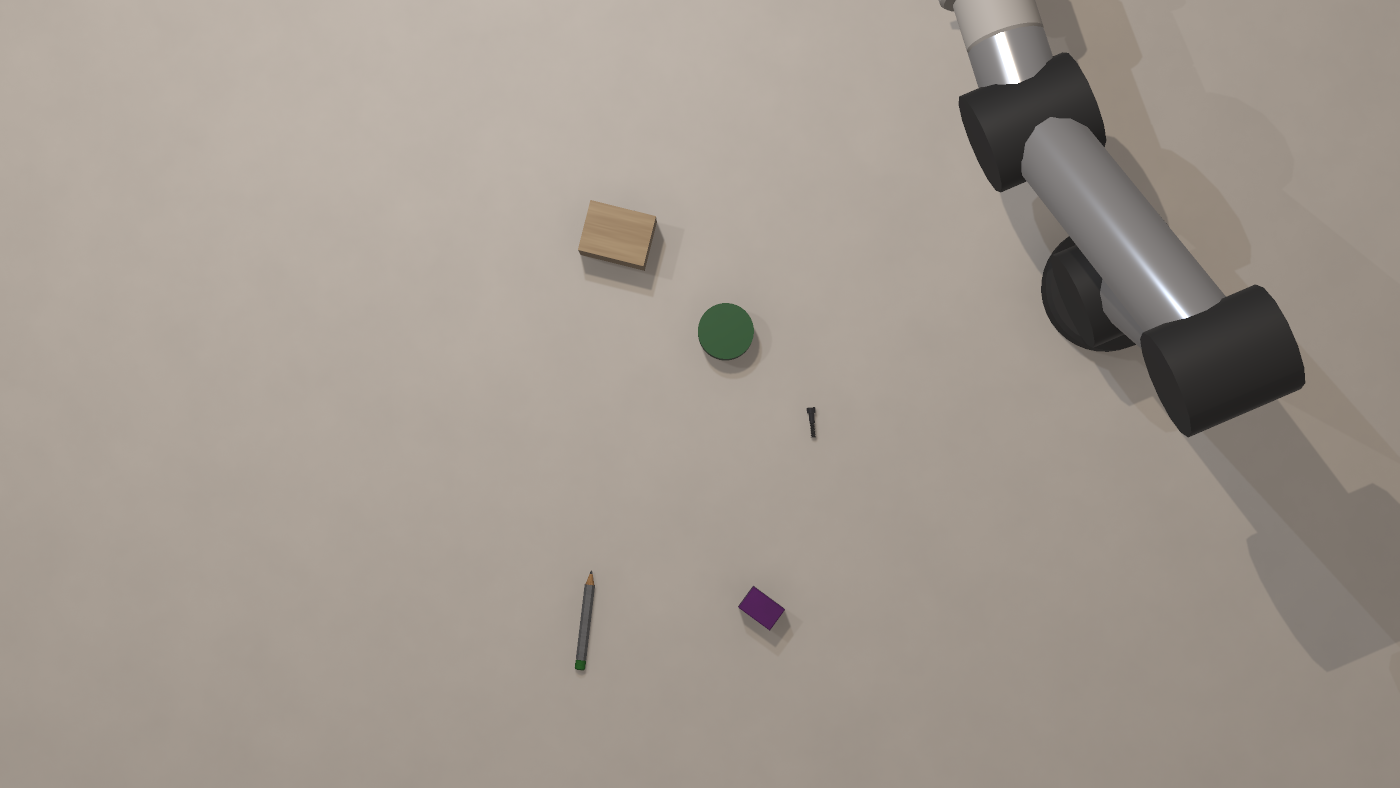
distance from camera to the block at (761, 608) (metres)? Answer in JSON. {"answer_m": 1.95}
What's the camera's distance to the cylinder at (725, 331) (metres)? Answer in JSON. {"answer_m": 1.96}
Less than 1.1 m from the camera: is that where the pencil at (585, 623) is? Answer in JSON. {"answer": false}
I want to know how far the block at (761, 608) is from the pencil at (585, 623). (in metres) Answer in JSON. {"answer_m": 0.15}
